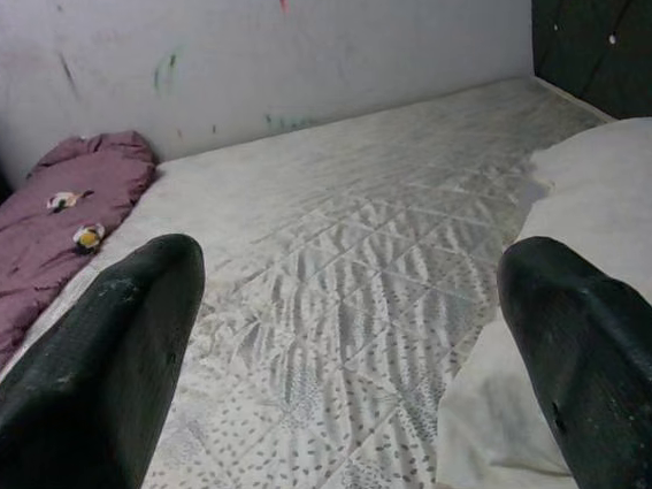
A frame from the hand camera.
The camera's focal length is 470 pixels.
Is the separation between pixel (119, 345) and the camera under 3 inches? yep
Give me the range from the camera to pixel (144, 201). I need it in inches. 52.5 inches
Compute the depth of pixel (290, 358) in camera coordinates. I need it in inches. 26.3 inches
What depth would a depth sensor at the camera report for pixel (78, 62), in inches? 57.6 inches
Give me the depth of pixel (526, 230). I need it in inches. 23.4 inches
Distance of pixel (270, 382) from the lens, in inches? 25.2 inches
